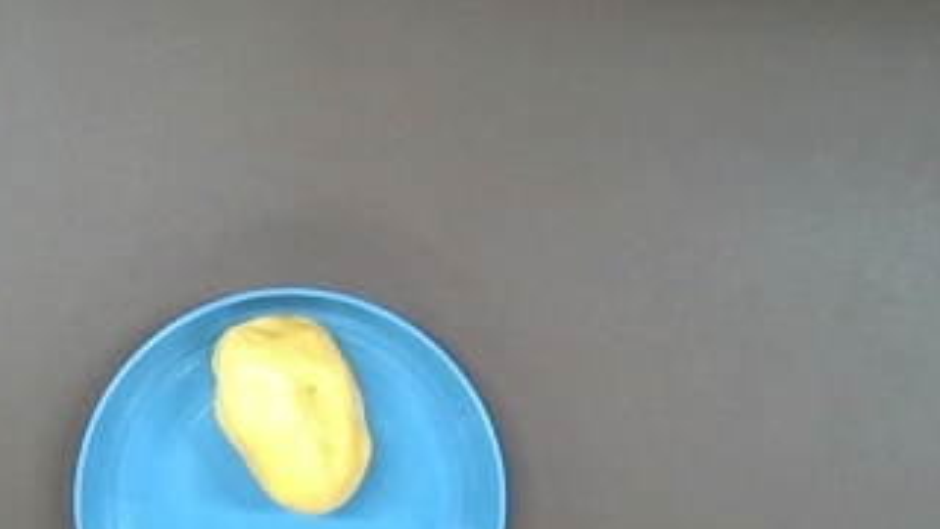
How wide does the potato measure (centimeters)? Answer: 6.2 centimeters.
wondering how long the potato is
[centimeters] Answer: 8.9 centimeters.
From the camera, how far is the potato (centimeters)? Answer: 48.7 centimeters.
